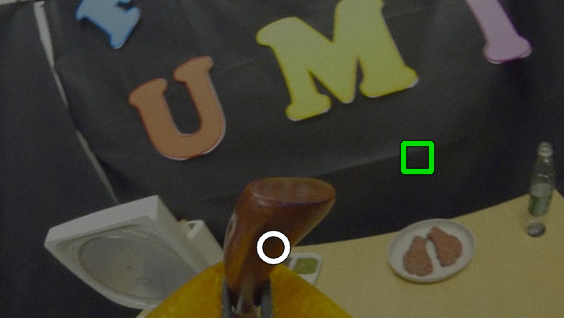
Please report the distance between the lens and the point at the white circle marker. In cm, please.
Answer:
9.1 centimetres.
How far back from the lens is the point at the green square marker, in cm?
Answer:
67.1 centimetres.
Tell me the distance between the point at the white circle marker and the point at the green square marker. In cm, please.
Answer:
68.7 centimetres.
